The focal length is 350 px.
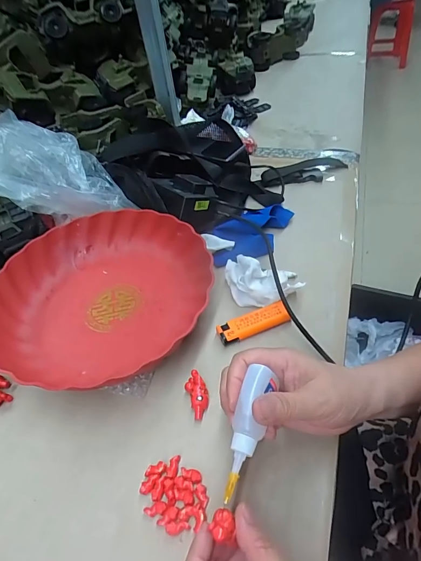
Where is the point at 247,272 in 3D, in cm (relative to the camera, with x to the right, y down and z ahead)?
(4.1, -0.9, 38.9)

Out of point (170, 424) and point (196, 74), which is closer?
point (170, 424)

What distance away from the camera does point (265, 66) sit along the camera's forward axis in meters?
0.988

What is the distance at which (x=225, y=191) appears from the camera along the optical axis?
522mm

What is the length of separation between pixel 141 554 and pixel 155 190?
1.263 ft

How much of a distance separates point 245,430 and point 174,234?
265 mm

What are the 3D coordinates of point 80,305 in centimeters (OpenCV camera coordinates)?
(-15.8, 3.1, 42.3)

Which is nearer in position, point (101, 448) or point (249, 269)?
point (101, 448)

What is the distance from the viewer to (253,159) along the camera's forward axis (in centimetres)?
64.1

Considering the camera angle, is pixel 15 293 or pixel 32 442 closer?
pixel 32 442

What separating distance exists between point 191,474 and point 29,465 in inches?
5.82

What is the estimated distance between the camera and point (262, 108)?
0.809 m

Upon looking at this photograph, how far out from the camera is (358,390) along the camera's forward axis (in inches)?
10.58

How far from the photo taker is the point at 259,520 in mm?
259

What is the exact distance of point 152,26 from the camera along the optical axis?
606mm

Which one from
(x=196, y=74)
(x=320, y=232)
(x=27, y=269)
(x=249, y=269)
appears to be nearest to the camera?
(x=249, y=269)

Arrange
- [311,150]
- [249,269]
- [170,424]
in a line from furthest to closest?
[311,150]
[249,269]
[170,424]

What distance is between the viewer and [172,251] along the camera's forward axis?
437 millimetres

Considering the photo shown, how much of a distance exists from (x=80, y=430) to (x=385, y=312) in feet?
3.412

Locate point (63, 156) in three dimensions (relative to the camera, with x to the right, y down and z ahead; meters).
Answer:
(-0.186, -0.158, 0.441)

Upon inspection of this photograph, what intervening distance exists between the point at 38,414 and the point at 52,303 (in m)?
0.140

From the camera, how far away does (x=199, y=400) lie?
0.318 meters

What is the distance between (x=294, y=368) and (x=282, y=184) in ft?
1.191
